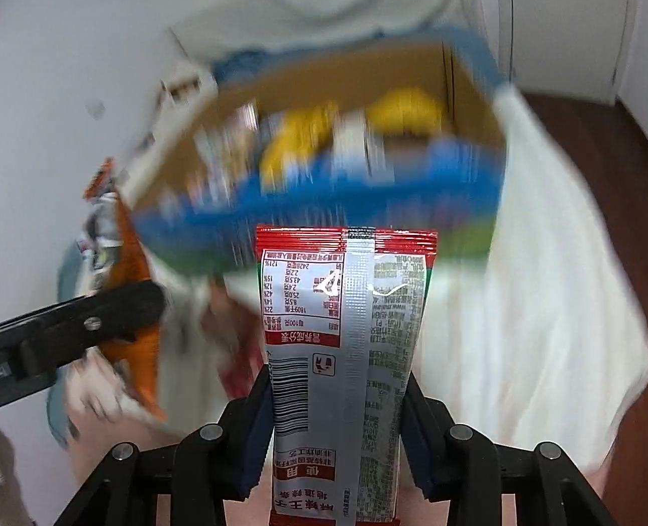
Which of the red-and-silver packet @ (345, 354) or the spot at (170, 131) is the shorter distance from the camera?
the red-and-silver packet @ (345, 354)
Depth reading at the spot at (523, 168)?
25.2 cm
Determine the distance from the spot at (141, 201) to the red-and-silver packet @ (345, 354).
29.1 cm
